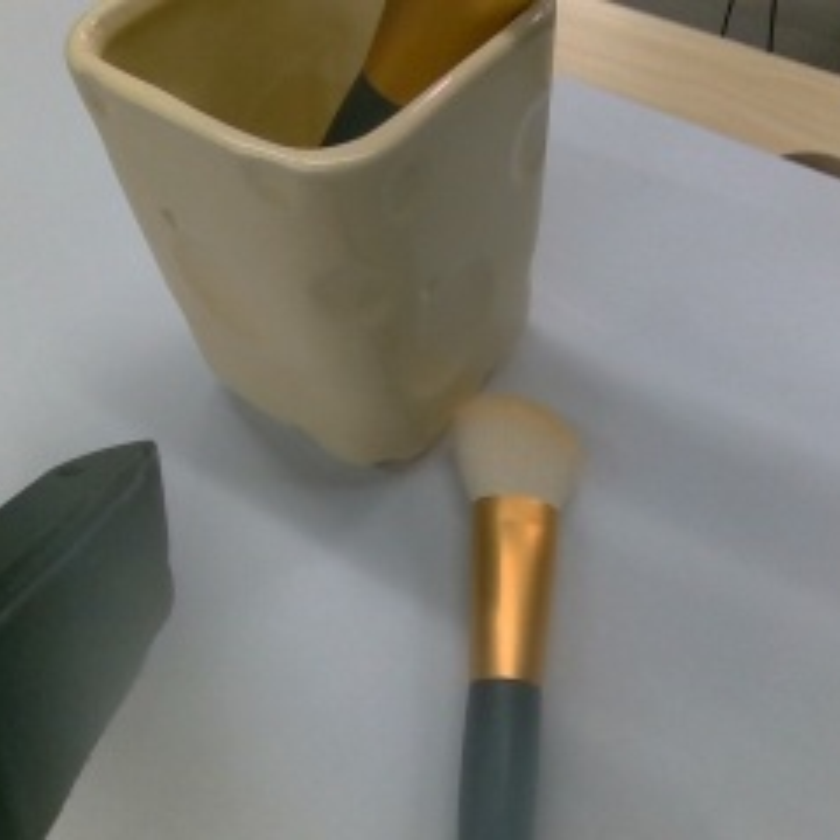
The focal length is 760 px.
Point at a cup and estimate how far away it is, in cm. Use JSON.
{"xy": [330, 246], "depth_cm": 14.2}
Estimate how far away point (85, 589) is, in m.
0.065
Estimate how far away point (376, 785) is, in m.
0.173
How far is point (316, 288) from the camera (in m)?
0.152
